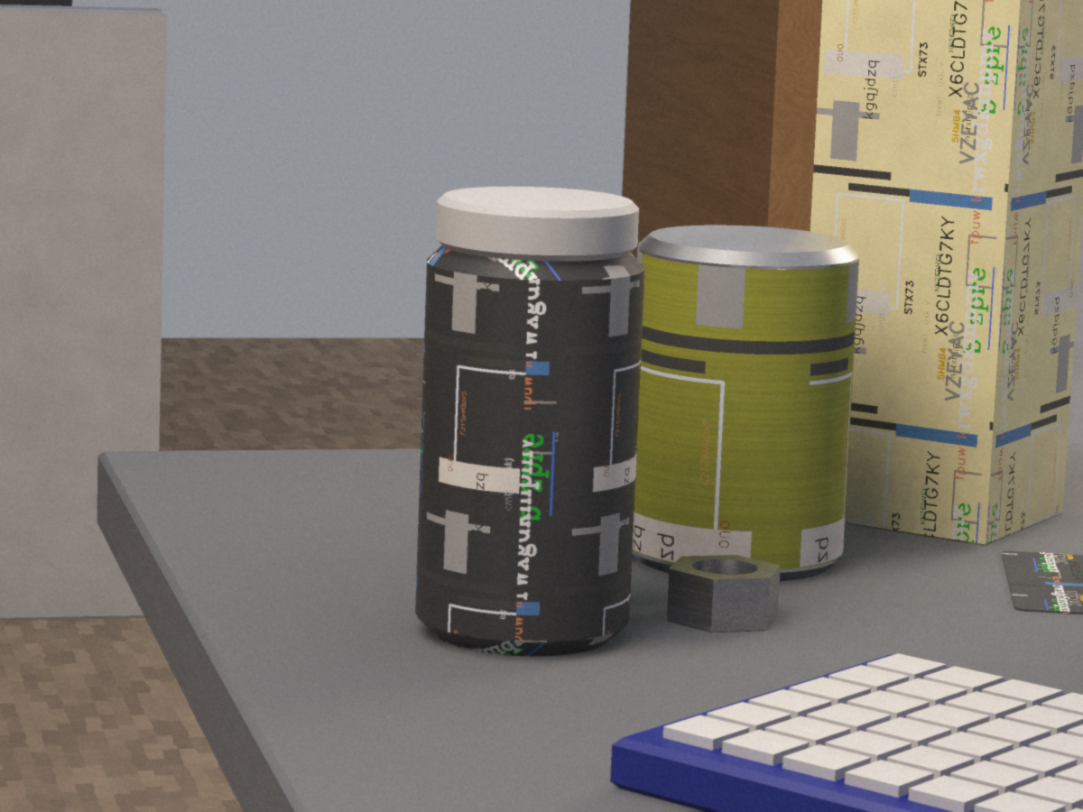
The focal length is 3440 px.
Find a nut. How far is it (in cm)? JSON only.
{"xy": [723, 593], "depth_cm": 106.5}
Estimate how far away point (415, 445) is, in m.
4.702
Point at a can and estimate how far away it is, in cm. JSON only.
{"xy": [745, 396], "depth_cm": 112.0}
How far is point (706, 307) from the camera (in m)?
1.118
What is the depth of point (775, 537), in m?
1.131
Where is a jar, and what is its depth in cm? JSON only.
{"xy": [530, 420], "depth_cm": 101.0}
